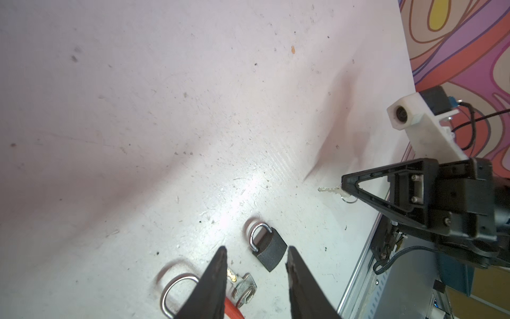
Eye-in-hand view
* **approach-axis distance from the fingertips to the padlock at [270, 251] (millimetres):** 60
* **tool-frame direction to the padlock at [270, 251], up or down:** down
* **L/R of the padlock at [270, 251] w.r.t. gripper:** right
